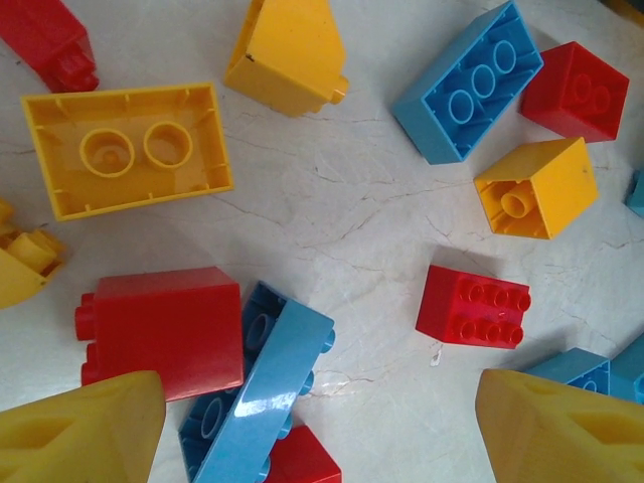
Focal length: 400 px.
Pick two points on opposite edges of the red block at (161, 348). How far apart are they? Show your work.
Actual size ~ 3.9 cm
Endpoints: (154, 273), (166, 399)
Size in the image = sqrt((166 - 154)**2 + (399 - 273)**2) = 127 px
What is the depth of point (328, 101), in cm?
12.2
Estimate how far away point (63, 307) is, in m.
0.12
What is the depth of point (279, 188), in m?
0.15
